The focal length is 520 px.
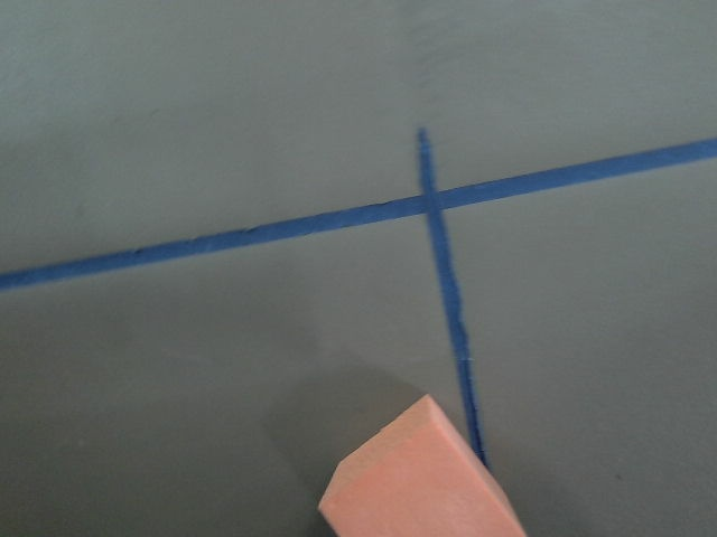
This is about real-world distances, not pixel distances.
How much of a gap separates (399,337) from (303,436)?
0.073 m

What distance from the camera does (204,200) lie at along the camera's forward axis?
290mm

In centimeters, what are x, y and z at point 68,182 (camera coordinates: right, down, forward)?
(-16.6, -5.1, 29.8)

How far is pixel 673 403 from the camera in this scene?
0.856ft

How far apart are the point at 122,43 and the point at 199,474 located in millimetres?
248

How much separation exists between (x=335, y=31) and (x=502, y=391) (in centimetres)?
21.5

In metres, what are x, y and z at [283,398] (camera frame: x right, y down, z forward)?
(-0.040, 0.068, 0.278)

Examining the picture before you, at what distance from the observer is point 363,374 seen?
27.5 centimetres

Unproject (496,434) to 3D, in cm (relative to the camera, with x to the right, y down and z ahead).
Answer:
(7.1, 8.4, 26.7)

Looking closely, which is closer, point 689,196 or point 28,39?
point 689,196

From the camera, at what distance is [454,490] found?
20.7cm

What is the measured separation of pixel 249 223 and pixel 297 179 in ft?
0.117

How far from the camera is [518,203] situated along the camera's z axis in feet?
0.901

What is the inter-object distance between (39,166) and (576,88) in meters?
0.303

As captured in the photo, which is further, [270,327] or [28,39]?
[28,39]

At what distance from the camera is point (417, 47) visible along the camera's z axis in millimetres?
286

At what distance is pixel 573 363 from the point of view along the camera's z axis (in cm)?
26.6

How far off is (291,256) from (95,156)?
0.129 meters

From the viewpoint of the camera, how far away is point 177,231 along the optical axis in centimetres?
29.0

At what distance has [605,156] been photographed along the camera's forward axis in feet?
0.894

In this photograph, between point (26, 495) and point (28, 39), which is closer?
point (26, 495)
